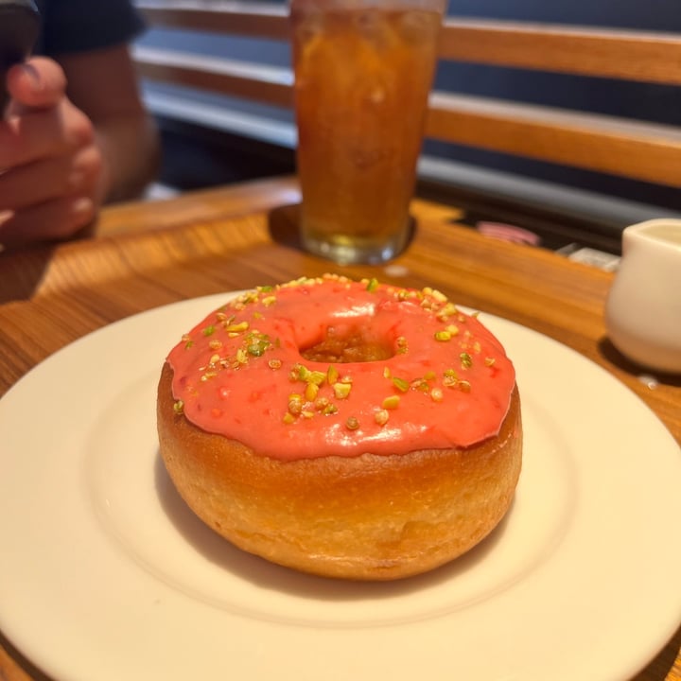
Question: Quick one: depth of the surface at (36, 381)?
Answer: 11.9 inches.

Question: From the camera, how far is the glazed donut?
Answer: 9.8 inches.

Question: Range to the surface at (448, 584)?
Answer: 9.9 inches.

